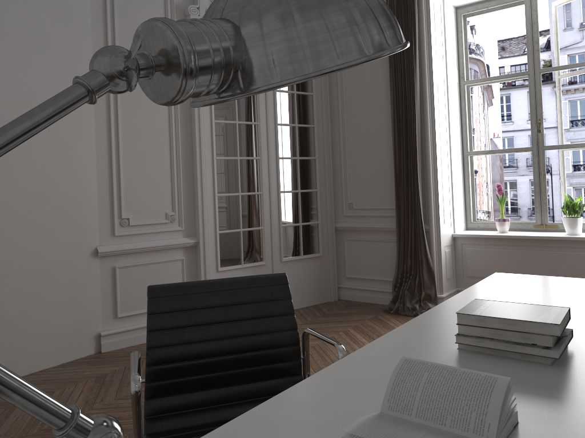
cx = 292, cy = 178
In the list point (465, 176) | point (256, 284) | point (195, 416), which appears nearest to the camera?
point (195, 416)

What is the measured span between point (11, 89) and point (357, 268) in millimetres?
3522

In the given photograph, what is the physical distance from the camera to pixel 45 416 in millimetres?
315

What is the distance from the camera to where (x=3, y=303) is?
3374 millimetres

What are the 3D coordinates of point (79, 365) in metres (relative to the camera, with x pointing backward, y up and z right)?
(-3.63, -1.35, -1.53)

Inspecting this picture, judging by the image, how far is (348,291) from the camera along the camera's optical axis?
531 cm

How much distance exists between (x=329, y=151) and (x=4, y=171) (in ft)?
9.92

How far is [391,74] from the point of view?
194 inches

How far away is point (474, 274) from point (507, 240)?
46 centimetres

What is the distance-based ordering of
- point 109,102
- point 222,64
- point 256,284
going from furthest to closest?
point 109,102, point 256,284, point 222,64

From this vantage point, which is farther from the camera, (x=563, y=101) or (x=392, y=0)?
(x=563, y=101)

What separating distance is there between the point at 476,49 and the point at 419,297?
4.74 meters

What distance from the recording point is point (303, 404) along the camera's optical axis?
3.60ft

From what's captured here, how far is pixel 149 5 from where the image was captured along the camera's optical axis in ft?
14.0

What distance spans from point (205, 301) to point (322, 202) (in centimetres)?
367

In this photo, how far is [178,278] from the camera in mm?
4324

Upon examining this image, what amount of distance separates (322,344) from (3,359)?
221 centimetres

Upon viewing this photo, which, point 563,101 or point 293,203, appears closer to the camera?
point 293,203

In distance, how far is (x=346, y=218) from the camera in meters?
5.34

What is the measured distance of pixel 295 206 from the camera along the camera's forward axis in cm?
505

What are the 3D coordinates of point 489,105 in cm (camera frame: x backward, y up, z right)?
(-775, 112, 303)

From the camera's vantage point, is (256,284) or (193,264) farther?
(193,264)

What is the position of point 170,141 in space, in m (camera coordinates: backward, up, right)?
(-4.34, 0.32, -1.05)
